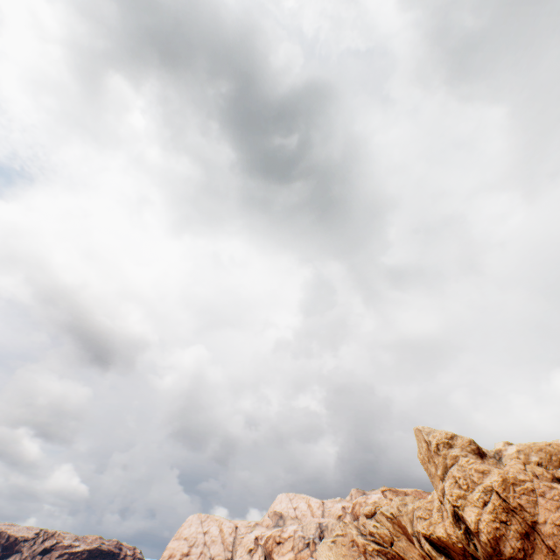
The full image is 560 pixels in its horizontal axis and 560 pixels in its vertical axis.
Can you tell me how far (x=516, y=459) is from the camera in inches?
2147

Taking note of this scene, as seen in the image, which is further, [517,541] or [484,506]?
[484,506]

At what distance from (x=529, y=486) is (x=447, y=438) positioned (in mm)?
15700

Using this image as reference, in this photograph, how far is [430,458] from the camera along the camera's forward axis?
63562 mm

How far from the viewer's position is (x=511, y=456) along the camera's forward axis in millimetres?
55719

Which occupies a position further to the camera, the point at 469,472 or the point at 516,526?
the point at 469,472

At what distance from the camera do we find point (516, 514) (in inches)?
1672

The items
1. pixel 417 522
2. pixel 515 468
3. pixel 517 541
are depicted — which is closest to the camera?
pixel 517 541

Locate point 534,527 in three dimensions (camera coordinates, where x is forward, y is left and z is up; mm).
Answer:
(40969, -37192, -36168)

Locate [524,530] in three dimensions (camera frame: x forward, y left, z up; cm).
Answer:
(4138, -3614, -3704)

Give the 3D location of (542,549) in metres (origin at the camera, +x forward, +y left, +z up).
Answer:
(39.69, -37.27, -38.26)

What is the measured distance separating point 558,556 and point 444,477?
18034mm

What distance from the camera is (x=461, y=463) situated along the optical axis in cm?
5259

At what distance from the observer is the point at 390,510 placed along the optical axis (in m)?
74.8

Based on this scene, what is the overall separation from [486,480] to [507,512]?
5.38 metres

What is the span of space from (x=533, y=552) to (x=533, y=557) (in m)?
0.61

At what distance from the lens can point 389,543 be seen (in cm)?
7400

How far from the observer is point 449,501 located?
161 feet

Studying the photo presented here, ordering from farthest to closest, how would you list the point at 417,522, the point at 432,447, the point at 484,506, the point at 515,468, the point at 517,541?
the point at 417,522 → the point at 432,447 → the point at 515,468 → the point at 484,506 → the point at 517,541

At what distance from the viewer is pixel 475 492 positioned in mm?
47500

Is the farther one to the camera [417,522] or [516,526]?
[417,522]

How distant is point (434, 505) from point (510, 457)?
22428 mm

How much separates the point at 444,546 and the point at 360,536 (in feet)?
92.4
